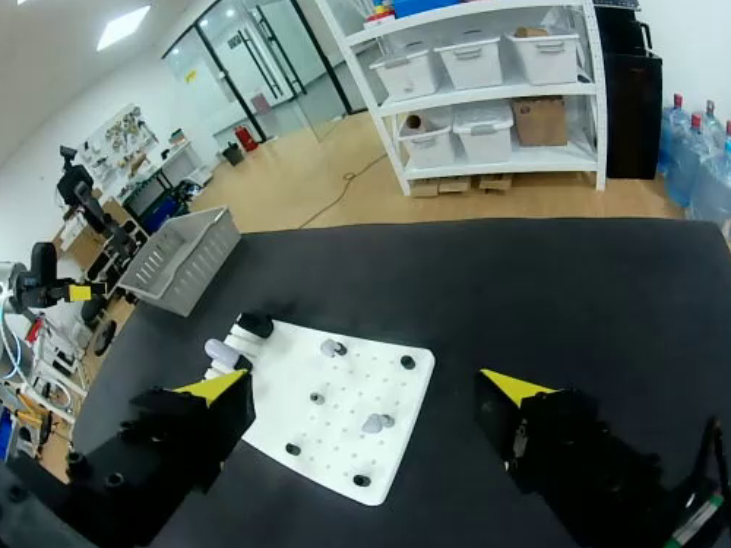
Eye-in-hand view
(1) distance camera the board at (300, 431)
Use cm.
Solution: 28.2 cm, roughly.
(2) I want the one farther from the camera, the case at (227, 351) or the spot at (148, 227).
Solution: I think the spot at (148, 227).
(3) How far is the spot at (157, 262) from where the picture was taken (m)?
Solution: 0.712 m from the camera.
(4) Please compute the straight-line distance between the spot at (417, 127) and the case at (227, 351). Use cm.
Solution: Roughly 137.7 cm.
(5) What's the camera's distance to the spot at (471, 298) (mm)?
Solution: About 317 mm.
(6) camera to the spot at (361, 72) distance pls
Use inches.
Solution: Roughly 50.7 in.
